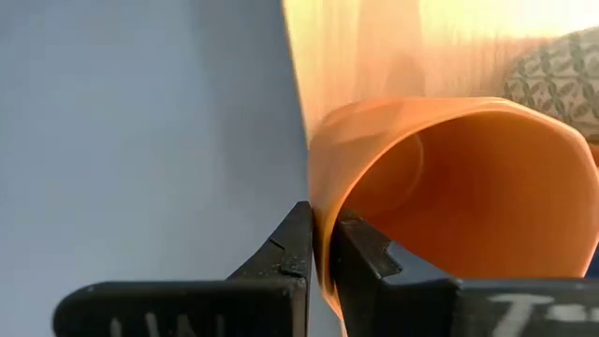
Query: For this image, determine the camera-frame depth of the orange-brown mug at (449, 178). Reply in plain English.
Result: It's roughly 15 centimeters from the lens.
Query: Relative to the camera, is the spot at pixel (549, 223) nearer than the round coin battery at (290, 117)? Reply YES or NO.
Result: I'd need a view that shows the round coin battery, and this one doesn't.
